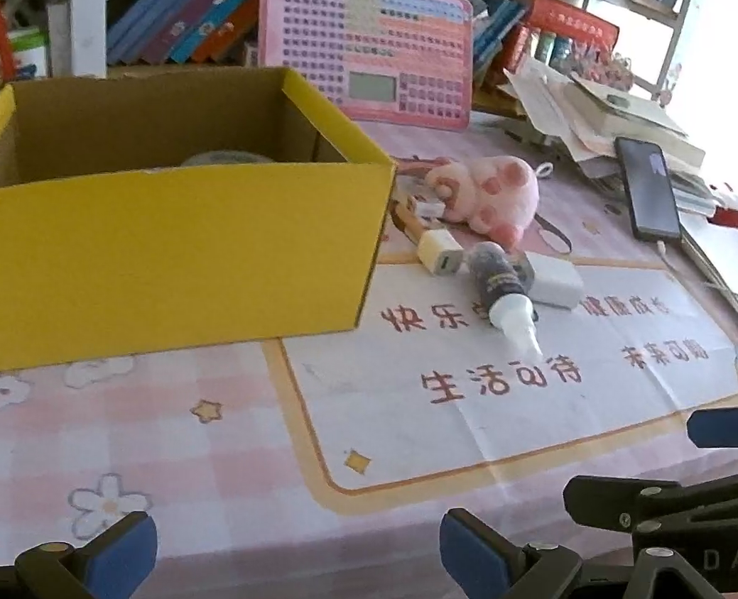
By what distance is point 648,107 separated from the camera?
752 mm

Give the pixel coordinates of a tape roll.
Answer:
(221, 158)

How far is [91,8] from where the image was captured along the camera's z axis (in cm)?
51.8

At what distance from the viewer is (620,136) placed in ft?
2.227

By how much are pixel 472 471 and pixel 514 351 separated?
12.1cm

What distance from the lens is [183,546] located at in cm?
20.7

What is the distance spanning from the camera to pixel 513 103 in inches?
33.29

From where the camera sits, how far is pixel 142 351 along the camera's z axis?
29.1 cm

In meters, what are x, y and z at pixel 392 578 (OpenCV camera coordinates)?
(0.016, 0.151, 0.261)

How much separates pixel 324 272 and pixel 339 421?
0.283ft

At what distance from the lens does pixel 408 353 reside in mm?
345

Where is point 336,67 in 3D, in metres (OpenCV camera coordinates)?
(-0.036, -0.321, 0.678)

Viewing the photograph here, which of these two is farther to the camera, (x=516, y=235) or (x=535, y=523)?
(x=516, y=235)

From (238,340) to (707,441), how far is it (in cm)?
26.7

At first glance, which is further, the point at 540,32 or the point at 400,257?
the point at 540,32

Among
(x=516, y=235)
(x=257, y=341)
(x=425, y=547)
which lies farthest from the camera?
(x=516, y=235)

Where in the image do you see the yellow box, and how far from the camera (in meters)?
[164, 256], 0.257 meters

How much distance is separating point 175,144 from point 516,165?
29.7 centimetres

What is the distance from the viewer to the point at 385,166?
0.908 ft
